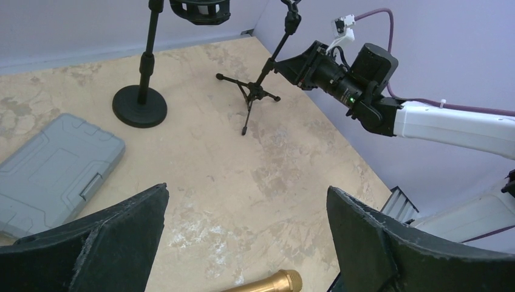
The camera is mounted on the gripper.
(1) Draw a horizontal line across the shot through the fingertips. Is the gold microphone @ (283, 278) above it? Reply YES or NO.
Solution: NO
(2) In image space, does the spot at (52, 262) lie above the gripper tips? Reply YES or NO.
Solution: NO
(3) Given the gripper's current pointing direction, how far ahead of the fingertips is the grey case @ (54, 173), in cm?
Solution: 15 cm
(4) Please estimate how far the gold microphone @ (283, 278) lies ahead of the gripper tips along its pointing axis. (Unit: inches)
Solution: 2 in
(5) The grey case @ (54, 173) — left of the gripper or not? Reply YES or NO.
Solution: YES
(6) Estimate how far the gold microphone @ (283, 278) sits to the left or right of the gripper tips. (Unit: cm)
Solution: 5 cm to the right
